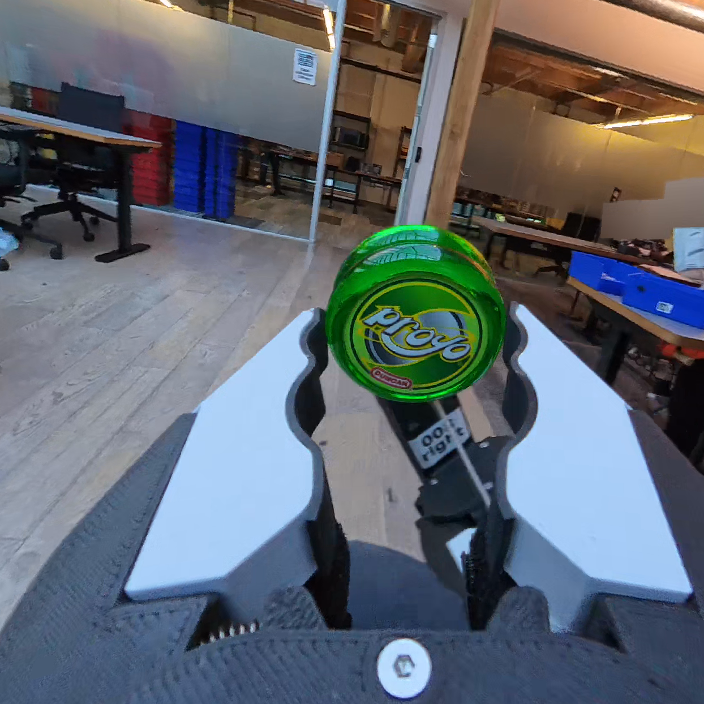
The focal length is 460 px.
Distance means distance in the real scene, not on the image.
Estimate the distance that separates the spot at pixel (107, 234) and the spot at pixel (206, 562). 14.1ft
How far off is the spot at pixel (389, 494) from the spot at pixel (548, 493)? 4.7ft
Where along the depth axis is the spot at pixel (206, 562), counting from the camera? 0.2ft
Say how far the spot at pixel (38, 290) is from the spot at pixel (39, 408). 3.9ft
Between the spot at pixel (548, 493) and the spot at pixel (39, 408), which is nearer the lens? the spot at pixel (548, 493)
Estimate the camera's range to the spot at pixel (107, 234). 12.6ft
